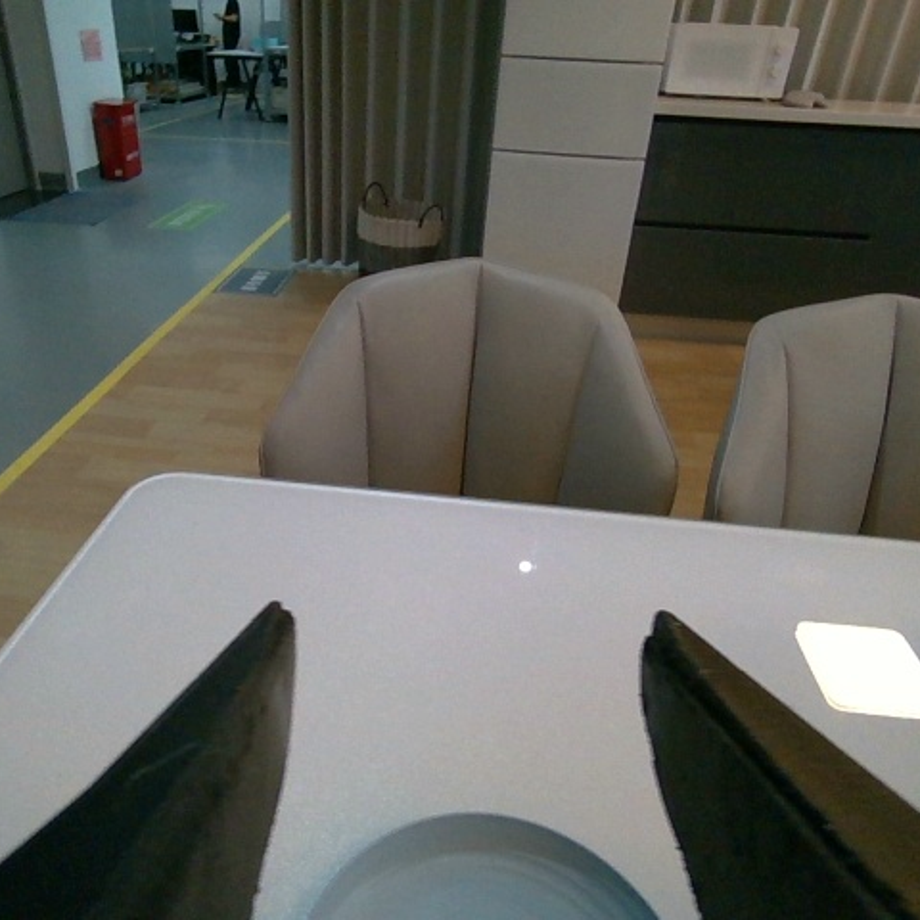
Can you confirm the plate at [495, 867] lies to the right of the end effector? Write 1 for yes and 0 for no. 1
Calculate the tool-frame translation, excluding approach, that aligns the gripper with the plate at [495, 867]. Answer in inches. 1.8in right and 13.3in down.
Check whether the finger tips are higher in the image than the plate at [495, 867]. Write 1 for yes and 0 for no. 1.
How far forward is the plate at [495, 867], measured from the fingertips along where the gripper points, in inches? Approximately 7.1in.
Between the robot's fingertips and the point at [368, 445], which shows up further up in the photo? The point at [368, 445].
